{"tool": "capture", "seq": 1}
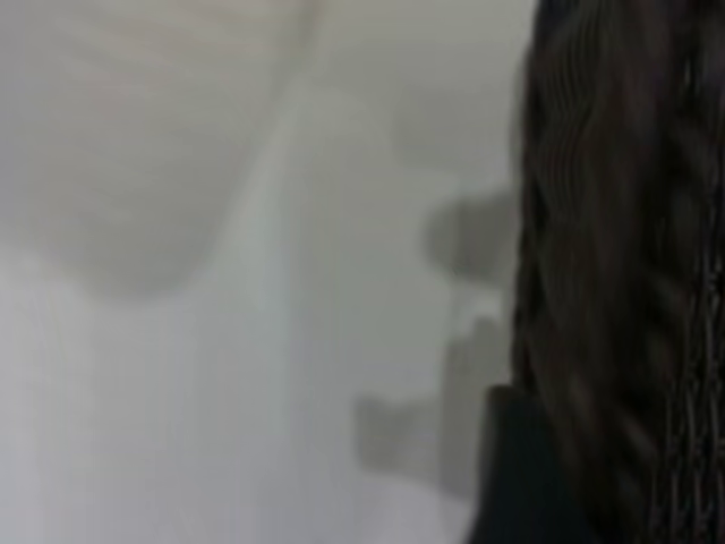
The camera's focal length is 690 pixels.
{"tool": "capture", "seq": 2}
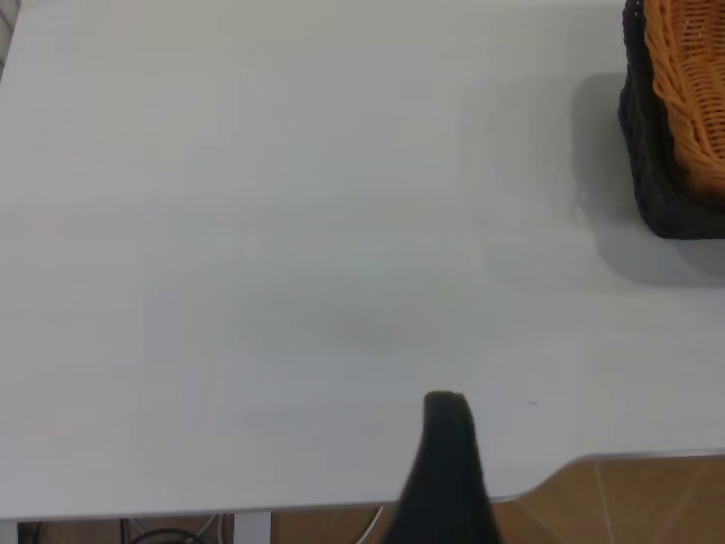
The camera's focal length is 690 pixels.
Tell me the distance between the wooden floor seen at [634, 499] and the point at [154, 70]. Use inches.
43.7 in.
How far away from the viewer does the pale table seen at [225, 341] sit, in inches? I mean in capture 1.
11.4 in.
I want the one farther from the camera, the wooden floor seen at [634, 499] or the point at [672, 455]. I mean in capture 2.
The wooden floor seen at [634, 499].
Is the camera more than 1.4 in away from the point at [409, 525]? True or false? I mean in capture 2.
True.
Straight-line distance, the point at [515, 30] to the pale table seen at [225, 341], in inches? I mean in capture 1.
6.5 in.
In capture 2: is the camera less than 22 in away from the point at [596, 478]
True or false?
False.
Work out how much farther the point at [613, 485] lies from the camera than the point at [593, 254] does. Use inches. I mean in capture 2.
29.3 in.
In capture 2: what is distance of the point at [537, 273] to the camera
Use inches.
21.0 in.
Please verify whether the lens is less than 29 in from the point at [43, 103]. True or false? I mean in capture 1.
True.
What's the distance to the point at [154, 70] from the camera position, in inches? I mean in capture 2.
24.2 in.
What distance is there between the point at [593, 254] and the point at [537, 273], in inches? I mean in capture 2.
1.9 in.
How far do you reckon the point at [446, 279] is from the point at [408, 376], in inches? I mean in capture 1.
1.6 in.
